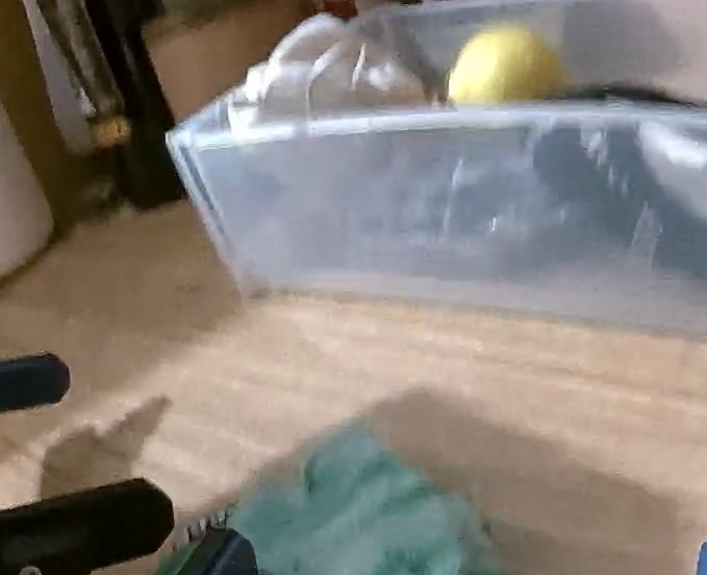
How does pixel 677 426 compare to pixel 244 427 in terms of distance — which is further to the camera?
pixel 244 427

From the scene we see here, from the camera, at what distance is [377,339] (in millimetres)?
220

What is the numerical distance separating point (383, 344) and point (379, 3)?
25.1cm

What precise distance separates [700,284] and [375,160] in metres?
0.101

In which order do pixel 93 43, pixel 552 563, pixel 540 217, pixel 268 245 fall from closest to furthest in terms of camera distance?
1. pixel 552 563
2. pixel 540 217
3. pixel 268 245
4. pixel 93 43

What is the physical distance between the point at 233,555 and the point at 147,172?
0.325 meters

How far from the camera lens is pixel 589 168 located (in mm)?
157

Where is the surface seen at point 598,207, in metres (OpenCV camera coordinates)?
(0.065, -0.023, 0.164)

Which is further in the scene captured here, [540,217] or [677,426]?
[540,217]

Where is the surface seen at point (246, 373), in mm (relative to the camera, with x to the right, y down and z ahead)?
(-39, 30, 229)

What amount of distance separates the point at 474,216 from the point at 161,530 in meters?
0.122

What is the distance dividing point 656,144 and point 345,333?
0.126m

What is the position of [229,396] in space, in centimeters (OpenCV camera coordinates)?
(-4.4, 3.7, 22.1)

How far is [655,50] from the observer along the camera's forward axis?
0.854 ft

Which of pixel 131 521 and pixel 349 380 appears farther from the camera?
pixel 349 380

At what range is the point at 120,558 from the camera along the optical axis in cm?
13.0

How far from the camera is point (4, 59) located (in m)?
0.418

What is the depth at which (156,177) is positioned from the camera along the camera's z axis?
387 millimetres

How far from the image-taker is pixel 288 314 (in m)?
0.251

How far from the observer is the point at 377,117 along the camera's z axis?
0.593ft

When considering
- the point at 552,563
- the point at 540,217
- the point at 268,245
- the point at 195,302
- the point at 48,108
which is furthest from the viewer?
the point at 48,108

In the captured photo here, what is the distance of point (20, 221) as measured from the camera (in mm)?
402

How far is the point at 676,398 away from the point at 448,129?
97mm
